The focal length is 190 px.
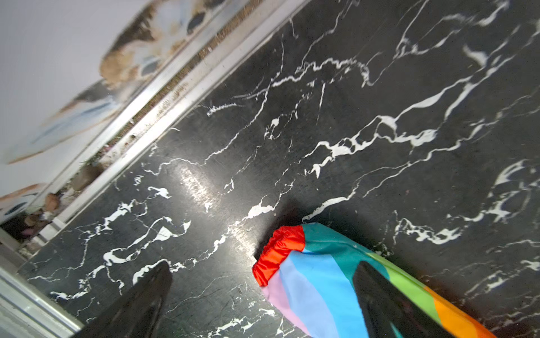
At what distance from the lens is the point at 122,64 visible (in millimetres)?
159

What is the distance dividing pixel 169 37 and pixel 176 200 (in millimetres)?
138

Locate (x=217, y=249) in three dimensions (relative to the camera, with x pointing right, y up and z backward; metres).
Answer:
(-0.052, -0.088, -0.211)

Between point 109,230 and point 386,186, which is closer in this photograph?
point 386,186

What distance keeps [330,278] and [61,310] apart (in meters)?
0.352

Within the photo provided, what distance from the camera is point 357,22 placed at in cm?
14.3

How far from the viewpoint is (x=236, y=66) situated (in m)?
0.156

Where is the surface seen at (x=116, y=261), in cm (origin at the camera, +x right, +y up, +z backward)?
(-17.5, -10.6, -22.2)

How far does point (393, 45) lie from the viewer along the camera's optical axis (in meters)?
0.146

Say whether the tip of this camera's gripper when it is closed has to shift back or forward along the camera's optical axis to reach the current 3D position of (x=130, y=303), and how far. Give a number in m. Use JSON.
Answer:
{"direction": "back", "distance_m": 0.027}

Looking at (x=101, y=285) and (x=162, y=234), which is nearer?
(x=162, y=234)

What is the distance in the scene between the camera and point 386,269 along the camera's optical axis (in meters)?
0.185

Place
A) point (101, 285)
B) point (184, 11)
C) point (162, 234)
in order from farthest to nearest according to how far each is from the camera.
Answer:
point (101, 285), point (162, 234), point (184, 11)

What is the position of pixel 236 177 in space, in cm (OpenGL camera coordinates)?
(-2.7, -1.1, -18.5)

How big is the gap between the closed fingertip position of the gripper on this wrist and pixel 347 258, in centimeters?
11.3

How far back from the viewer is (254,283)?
0.224 metres

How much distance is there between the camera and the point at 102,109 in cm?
17.1

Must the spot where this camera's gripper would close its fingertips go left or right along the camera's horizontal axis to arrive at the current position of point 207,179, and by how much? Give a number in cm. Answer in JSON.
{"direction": "left", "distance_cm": 5.7}

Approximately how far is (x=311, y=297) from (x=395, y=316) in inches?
4.95

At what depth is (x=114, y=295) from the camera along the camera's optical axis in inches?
9.41

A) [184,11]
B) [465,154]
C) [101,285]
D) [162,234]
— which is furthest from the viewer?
[101,285]

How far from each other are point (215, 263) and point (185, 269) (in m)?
0.038

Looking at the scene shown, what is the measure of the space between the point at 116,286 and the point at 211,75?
0.871 ft

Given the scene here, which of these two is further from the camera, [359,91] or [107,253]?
[107,253]

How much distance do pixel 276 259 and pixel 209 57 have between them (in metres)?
0.177

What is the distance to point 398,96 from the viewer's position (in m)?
0.157

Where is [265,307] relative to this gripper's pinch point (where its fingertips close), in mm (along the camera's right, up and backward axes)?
(2, -115, -139)
